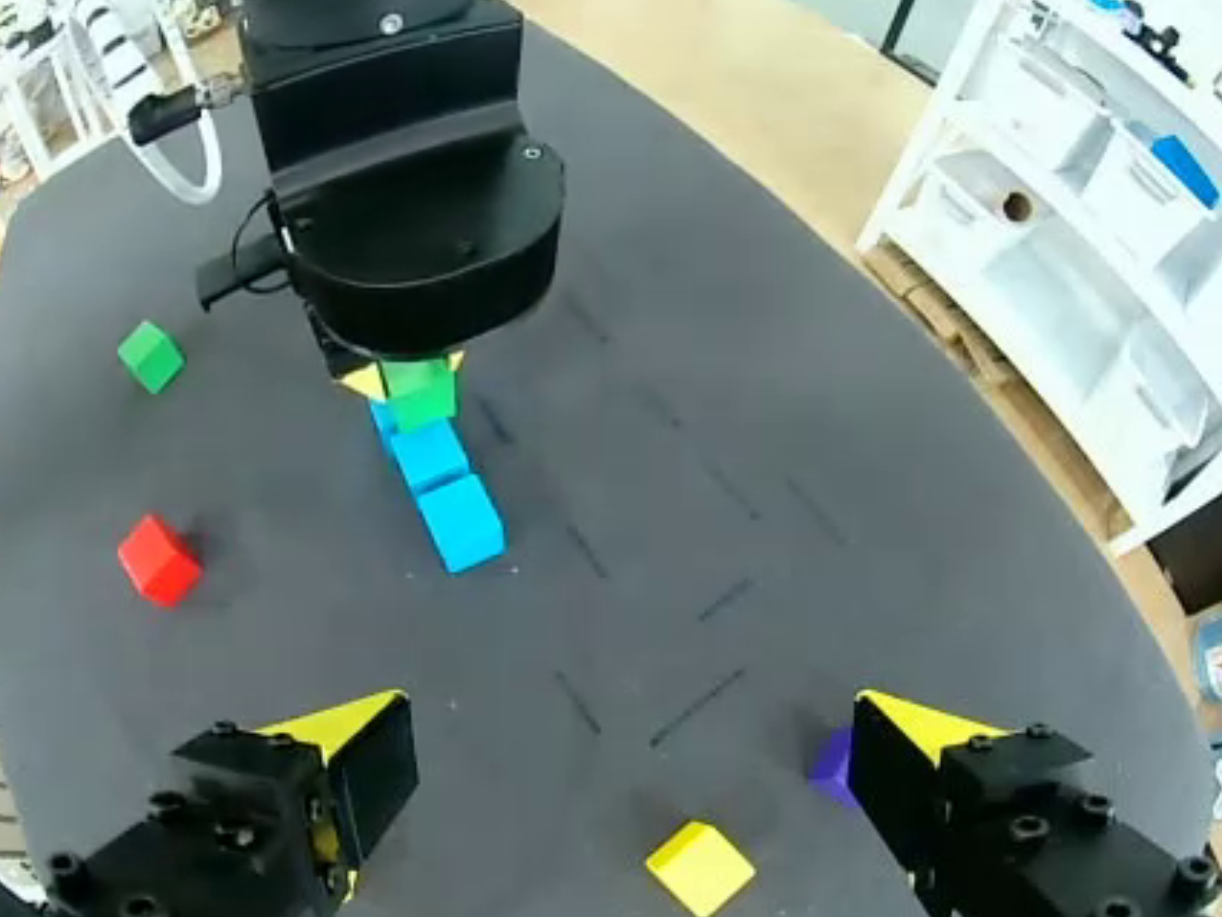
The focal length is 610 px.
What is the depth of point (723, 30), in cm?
228.9
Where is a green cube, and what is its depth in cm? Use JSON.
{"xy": [153, 357], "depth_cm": 26.8}
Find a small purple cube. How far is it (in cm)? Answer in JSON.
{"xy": [829, 768], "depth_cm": 24.7}
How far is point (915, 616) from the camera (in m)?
0.301
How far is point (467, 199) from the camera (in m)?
0.124
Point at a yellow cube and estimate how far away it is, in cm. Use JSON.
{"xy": [697, 866], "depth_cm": 20.4}
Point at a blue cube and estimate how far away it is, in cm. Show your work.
Position in the image: (458, 515)
Edges: (445, 484), (481, 562)
Span in pixels = √((481 - 445)² + (562 - 484)²) = 86 px
True span ≈ 3.9 cm
Distance from the camera = focal length · true span / span in pixels = 610 · 3.9 / 86 = 27.7 cm
